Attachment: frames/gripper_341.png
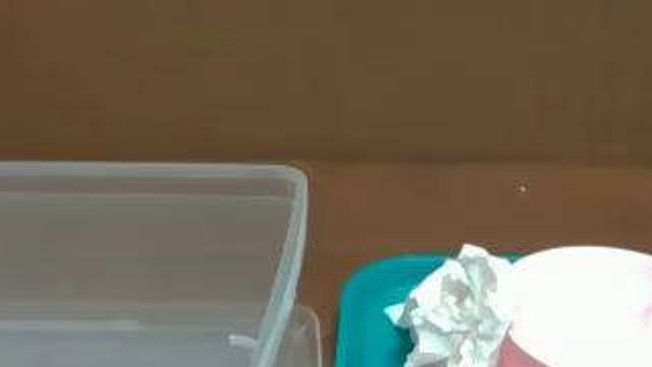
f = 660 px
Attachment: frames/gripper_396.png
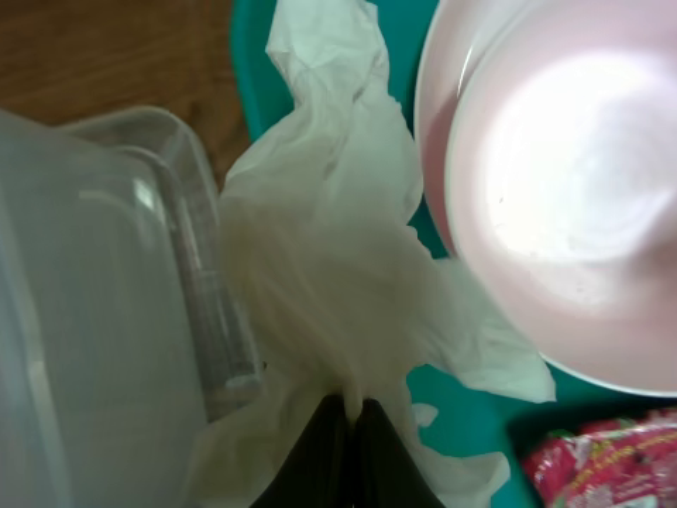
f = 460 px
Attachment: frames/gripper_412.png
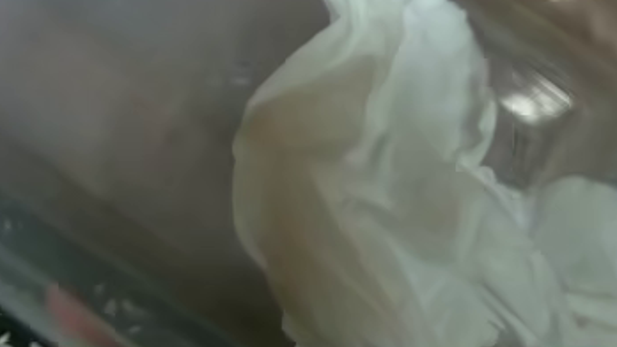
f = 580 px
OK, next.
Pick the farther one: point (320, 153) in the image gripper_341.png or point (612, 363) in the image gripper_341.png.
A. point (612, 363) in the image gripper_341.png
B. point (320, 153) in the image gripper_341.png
B. point (320, 153) in the image gripper_341.png
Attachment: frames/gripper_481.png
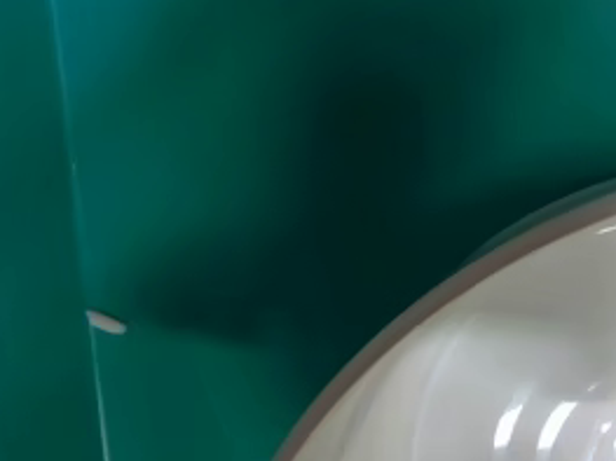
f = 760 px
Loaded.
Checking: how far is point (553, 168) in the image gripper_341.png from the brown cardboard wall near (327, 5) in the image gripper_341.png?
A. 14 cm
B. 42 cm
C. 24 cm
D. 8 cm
C. 24 cm
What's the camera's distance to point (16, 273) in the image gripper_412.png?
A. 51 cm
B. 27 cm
B. 27 cm
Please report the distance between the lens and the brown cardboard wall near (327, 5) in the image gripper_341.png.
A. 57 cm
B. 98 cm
A. 57 cm
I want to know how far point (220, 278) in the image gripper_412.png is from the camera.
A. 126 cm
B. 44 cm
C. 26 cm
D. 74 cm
C. 26 cm
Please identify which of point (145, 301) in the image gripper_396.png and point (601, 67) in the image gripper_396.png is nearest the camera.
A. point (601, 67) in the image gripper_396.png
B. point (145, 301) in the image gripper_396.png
A. point (601, 67) in the image gripper_396.png
